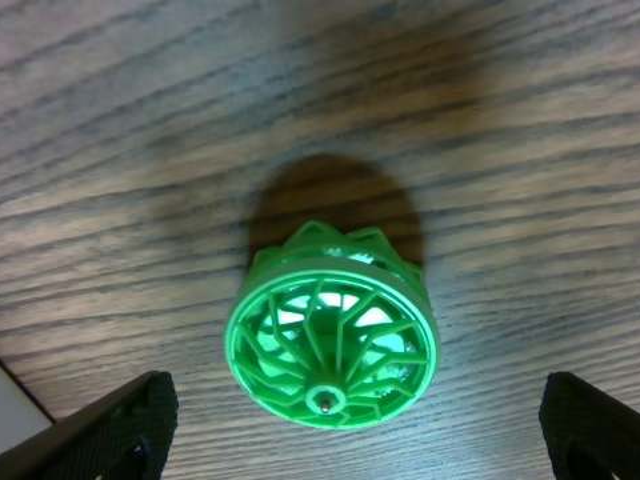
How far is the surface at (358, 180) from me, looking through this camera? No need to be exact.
~0.11 m
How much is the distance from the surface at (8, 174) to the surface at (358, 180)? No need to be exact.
~0.09 m
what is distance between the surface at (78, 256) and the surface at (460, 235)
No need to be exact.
~0.10 m
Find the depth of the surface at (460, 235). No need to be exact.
~0.11 m
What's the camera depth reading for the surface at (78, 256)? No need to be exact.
~0.12 m
